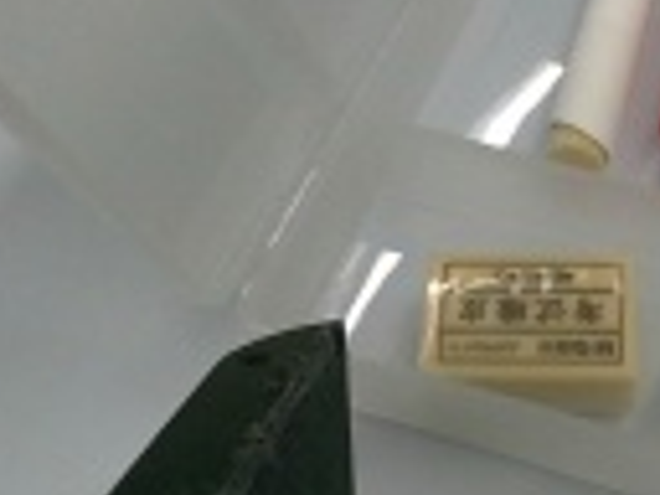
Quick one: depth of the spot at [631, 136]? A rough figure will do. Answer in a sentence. The estimated depth of the spot at [631, 136] from the camera is 20cm.
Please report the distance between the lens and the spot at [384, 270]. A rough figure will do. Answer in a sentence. The spot at [384, 270] is at a depth of 20cm.
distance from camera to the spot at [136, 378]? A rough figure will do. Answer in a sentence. Seen from the camera, the spot at [136, 378] lies at a depth of 19cm.
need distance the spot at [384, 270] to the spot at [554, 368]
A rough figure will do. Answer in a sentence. distance from the spot at [384, 270] to the spot at [554, 368] is roughly 4cm
